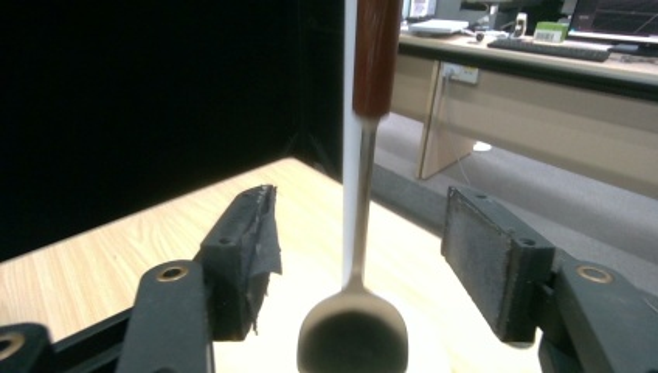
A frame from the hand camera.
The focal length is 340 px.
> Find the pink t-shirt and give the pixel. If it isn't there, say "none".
none
> Can you see the spoon?
yes
